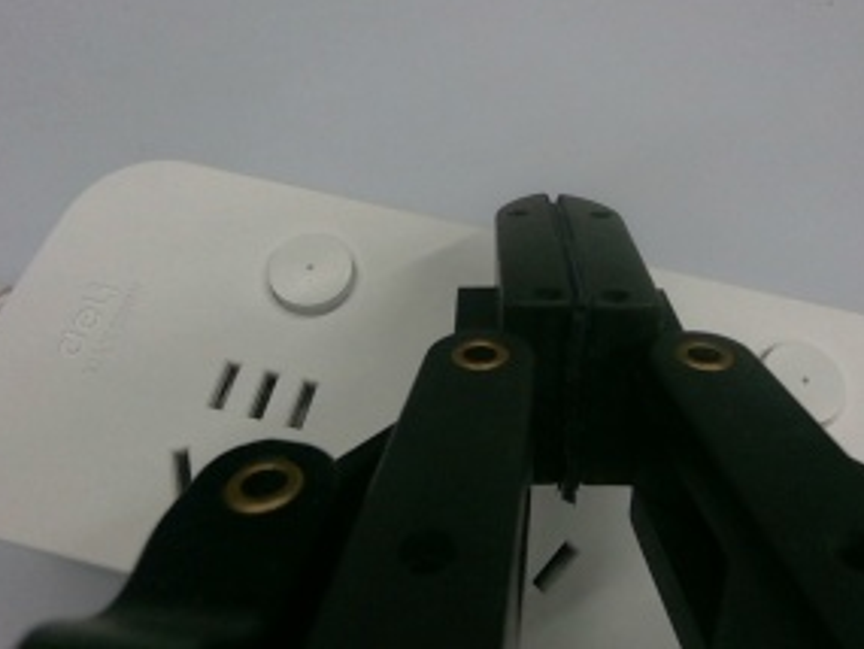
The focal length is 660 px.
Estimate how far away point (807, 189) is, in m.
0.18
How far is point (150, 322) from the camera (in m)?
0.11
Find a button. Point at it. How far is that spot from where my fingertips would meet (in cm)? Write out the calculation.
Where the fingertips would meet: pixel (565, 297), depth ≈ 11.2 cm
Button: pixel (310, 262), depth ≈ 11.2 cm
Ahead = object depth - fingertip depth = 11.2 - 11.2 = 0.0 cm
Right of the fingertips ≈ -4.3 cm
Down from the fingertips ≈ -0.6 cm
Total distance = √(ahead² + right² + down²) = √(0.0² + (-4.3)² + (-0.6)²) = 4.3 cm
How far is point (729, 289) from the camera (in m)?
0.12
